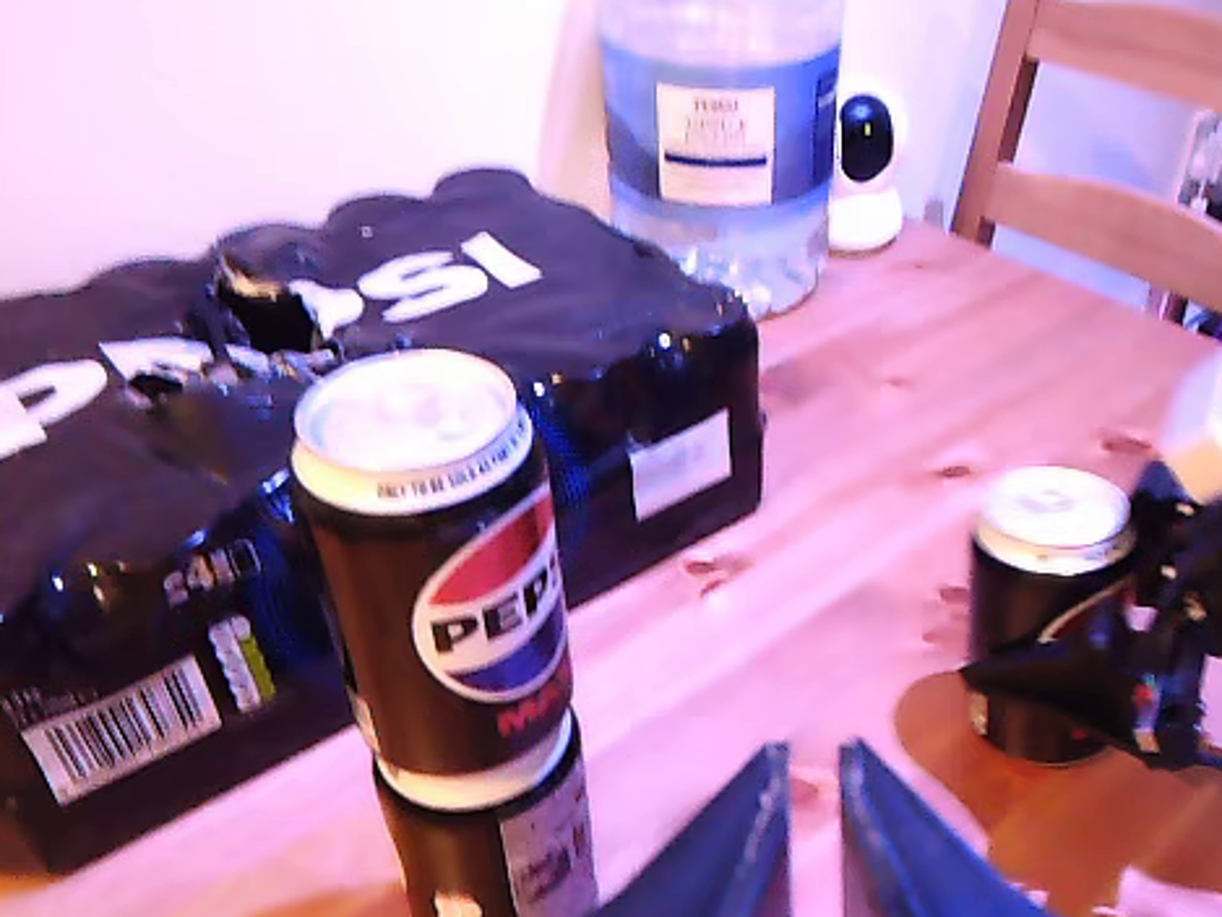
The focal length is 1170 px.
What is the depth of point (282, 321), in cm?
58.2
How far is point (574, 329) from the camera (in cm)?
55.7
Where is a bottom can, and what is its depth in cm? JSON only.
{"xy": [491, 845], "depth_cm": 36.5}
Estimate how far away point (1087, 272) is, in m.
1.00
